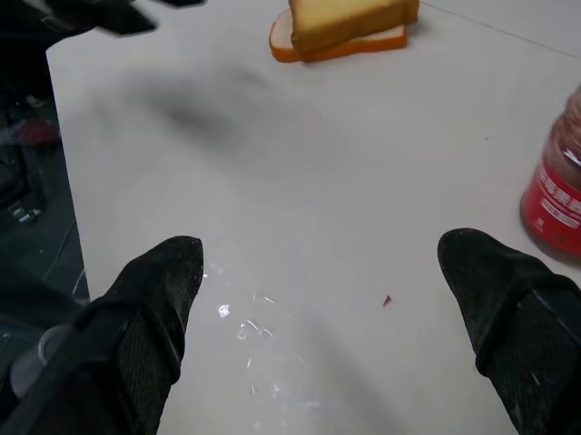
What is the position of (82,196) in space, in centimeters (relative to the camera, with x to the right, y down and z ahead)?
(-18.8, -2.0, 32.4)

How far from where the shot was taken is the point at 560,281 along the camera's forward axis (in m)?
0.066

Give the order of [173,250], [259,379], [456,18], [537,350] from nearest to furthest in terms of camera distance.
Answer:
[537,350] → [173,250] → [259,379] → [456,18]

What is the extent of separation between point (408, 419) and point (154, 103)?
0.361 m

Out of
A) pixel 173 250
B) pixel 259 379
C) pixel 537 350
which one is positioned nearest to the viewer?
pixel 537 350

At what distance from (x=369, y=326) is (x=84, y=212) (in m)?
0.260

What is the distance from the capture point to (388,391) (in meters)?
0.166

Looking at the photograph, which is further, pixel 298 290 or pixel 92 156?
pixel 92 156

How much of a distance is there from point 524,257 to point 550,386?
2.6cm

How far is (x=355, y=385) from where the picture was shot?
0.171 m

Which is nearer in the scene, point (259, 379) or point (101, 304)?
point (101, 304)

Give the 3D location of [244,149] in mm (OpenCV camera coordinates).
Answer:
(-36, -56, 296)

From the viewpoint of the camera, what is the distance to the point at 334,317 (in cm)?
19.2

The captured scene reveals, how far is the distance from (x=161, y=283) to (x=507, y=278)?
0.071 meters

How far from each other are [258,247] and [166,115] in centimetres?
20.2

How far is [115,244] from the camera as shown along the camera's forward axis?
0.276m

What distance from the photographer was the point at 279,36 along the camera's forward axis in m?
0.361

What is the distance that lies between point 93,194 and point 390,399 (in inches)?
11.48

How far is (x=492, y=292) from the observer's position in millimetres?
75

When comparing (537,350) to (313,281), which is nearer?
(537,350)

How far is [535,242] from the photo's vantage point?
0.195 metres

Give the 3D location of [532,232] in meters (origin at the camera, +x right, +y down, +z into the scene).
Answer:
(0.132, 0.008, 0.192)

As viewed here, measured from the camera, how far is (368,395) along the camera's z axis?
0.548ft
